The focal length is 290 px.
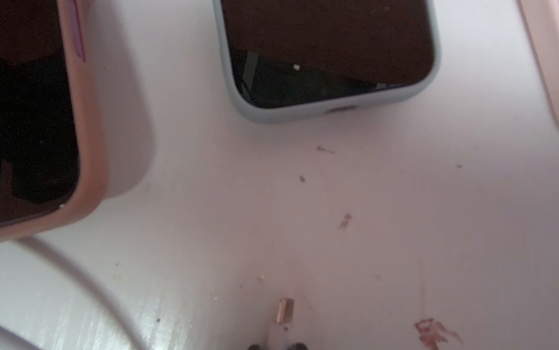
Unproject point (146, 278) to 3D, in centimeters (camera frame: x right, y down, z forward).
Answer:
(-4.3, 3.1, 9.1)

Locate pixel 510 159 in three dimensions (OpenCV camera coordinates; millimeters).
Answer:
(83, -5, 107)

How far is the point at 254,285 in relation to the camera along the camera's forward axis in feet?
0.31

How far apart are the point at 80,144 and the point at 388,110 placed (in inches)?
3.83

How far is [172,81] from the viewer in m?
0.10

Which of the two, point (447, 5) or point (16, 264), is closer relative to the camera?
point (16, 264)

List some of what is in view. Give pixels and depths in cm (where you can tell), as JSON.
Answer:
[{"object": "grey-cased phone", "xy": [326, 25], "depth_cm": 9.7}, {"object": "charging cable", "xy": [285, 313]}, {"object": "desk", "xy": [491, 257], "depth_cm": 10.2}]

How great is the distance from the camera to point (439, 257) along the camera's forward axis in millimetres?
100

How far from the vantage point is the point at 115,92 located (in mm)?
96

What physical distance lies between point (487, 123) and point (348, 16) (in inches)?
2.41

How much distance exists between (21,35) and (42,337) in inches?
3.33

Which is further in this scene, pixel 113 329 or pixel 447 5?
pixel 447 5

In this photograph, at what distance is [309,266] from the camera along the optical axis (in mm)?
96

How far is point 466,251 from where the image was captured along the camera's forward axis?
101mm

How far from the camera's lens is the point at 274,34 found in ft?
0.31

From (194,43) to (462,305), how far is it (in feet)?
0.41

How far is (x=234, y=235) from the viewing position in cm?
9.5
